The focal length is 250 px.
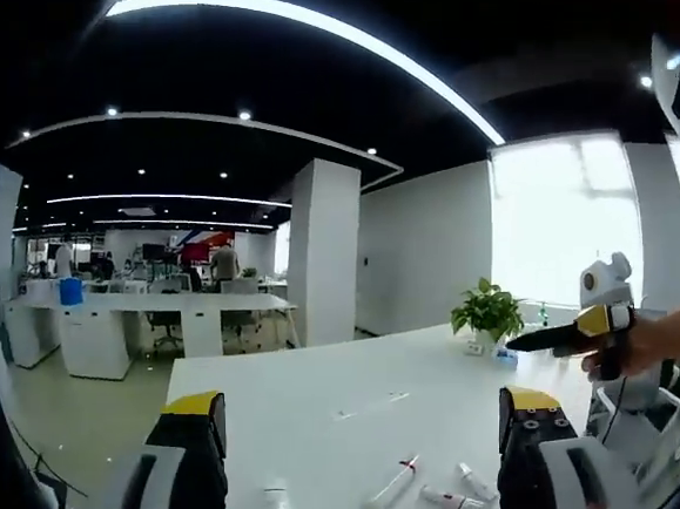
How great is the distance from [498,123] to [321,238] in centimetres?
239.7

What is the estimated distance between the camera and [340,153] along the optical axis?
119.74 inches

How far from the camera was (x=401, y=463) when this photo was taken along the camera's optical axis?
32.4 centimetres

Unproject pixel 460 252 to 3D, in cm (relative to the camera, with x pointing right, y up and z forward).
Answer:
(136.8, 4.3, 258.7)

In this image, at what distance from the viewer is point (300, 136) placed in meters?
2.550

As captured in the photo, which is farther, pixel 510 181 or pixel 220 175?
pixel 220 175

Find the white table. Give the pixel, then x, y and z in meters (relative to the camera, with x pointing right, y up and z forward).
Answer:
[324, 394], at (-0.054, -0.432, 0.682)

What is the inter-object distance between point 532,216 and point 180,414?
275.7 cm

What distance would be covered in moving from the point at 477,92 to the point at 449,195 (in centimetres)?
140.3

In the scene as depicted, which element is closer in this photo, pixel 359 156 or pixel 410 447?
pixel 410 447

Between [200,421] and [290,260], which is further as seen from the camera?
[290,260]

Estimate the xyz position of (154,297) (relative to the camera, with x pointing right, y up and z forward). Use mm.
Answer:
(-2241, -435, 2330)

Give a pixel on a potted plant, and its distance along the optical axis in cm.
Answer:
(489,312), 98.5 cm

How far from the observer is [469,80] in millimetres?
1497

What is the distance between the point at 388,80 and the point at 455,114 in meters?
0.795

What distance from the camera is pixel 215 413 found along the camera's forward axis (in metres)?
0.078

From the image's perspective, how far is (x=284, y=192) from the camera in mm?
4537

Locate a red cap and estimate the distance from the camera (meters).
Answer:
(411, 465), 0.319 meters

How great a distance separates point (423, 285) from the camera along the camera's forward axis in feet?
9.766

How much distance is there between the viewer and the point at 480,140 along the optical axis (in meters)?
2.391

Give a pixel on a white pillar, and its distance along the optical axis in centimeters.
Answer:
(324,253), 291.9 centimeters
